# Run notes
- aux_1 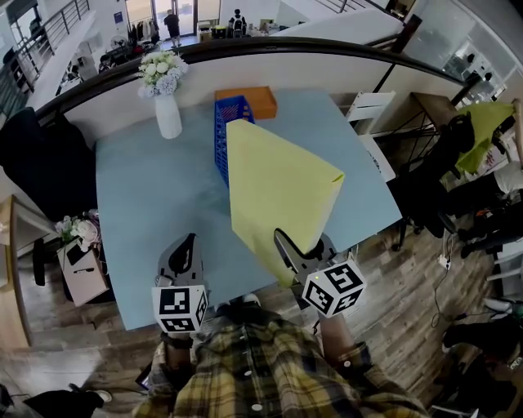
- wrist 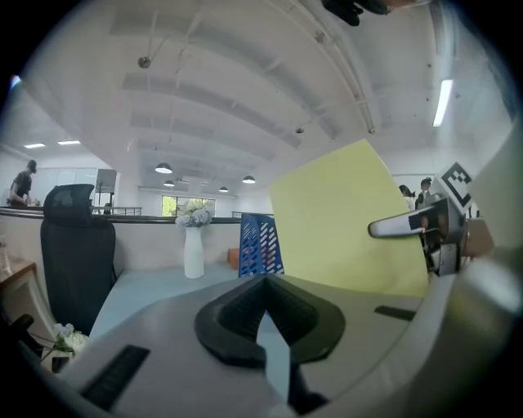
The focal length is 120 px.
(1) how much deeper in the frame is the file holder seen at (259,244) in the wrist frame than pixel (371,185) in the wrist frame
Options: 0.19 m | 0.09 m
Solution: 0.19 m
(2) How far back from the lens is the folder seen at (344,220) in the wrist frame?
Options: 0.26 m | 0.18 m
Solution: 0.18 m
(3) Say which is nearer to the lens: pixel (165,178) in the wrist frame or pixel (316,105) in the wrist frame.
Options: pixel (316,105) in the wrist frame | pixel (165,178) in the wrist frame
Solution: pixel (316,105) in the wrist frame
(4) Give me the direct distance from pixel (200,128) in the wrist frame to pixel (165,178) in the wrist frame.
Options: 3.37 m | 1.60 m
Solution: 3.37 m
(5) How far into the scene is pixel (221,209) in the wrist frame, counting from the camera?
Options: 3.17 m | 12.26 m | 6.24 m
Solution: 6.24 m
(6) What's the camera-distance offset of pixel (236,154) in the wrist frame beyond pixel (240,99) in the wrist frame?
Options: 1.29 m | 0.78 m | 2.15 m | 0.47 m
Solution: 2.15 m
